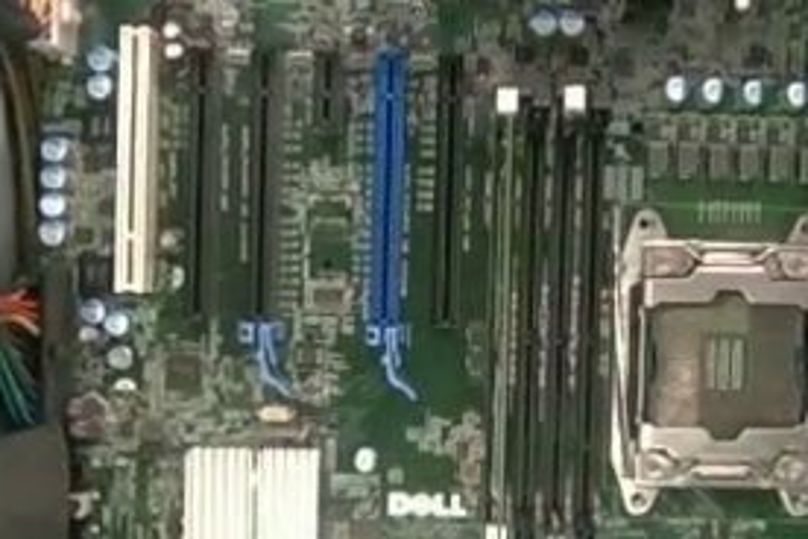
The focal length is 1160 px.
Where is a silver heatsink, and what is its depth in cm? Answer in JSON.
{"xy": [250, 499], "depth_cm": 38.4}
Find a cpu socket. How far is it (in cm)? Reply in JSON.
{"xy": [724, 361], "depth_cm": 39.4}
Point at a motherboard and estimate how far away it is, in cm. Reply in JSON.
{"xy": [522, 265], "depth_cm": 39.1}
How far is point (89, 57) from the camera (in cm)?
37.6
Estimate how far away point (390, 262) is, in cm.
38.6
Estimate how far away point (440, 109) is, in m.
0.388
